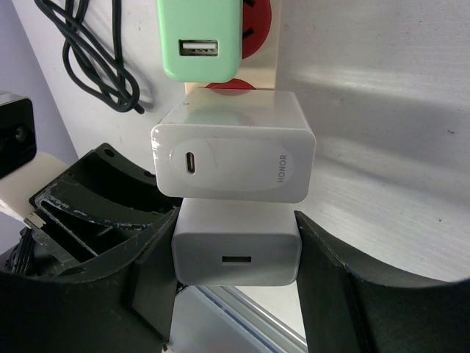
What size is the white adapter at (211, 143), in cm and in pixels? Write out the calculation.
Physical size ≈ 5.7 cm
Edge pixels: (152, 142), (315, 147)
Size in the image = √((315 − 152)² + (147 − 142)²) = 163 px
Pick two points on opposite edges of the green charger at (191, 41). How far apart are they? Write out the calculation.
Physical size ≈ 3.0 cm
Edge pixels: (160, 41), (241, 41)
Size in the image = 241 − 160 = 81 px
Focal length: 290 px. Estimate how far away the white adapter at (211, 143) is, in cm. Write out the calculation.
Depth = focal length × physical size / size in the image = 290 × 5.7 / 163 = 10.1 cm
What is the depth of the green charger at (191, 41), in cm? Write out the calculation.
Depth = focal length × physical size / size in the image = 290 × 3.0 / 81 = 10.7 cm
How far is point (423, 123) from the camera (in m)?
0.136
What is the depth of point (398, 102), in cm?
13.9
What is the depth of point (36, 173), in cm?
18.3
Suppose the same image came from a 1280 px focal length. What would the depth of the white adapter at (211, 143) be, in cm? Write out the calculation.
Depth = focal length × physical size / size in the image = 1280 × 5.7 / 163 = 44.8 cm
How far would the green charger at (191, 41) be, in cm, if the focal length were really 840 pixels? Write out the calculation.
Depth = focal length × physical size / size in the image = 840 × 3.0 / 81 = 31.1 cm
